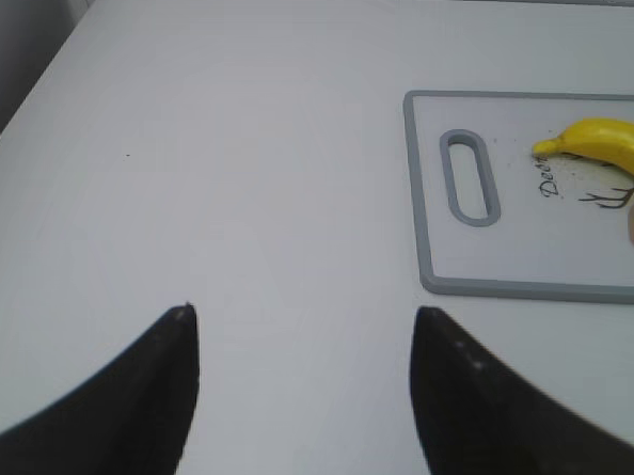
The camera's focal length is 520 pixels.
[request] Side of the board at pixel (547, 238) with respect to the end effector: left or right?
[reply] right
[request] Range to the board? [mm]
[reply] 400
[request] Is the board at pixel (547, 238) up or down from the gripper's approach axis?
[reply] down
